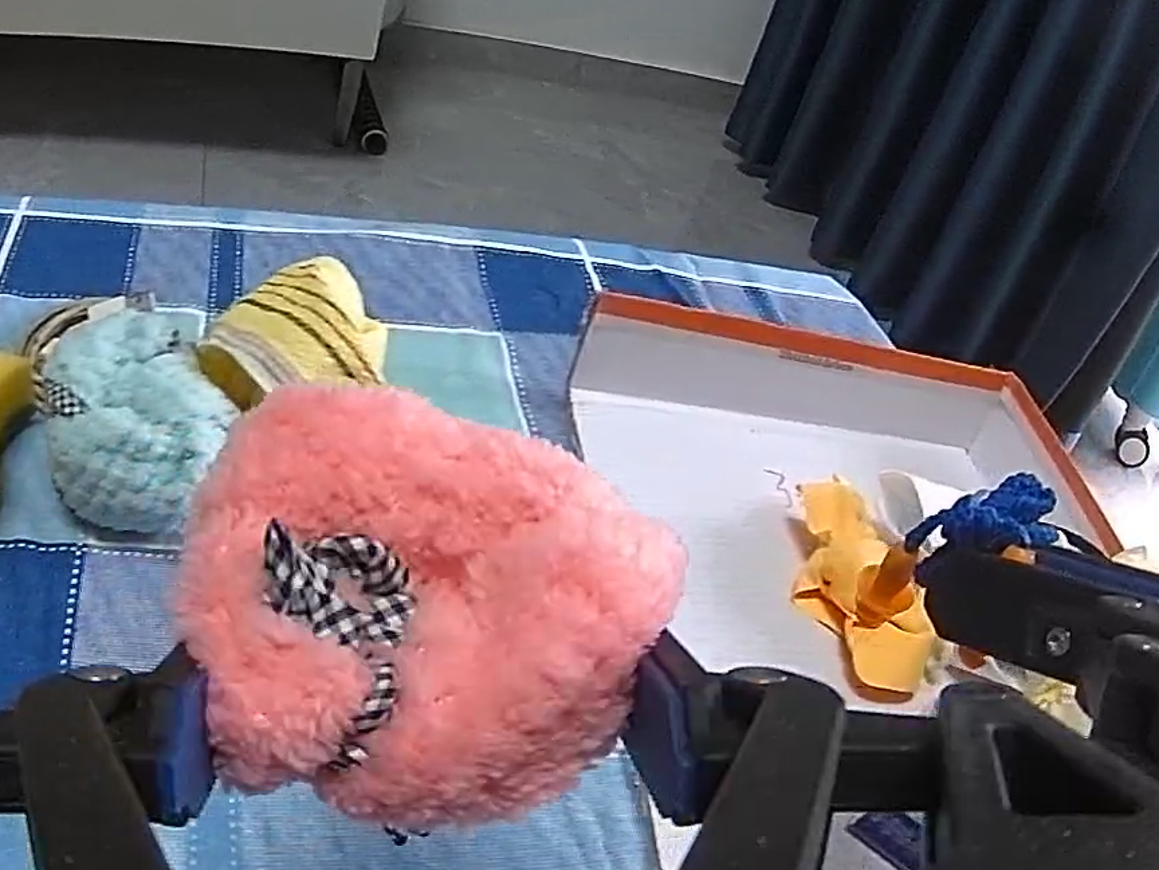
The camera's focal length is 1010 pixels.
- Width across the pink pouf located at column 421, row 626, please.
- That'd be about 2.3 inches.
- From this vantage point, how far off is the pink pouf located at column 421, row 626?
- Maybe 4.6 inches.
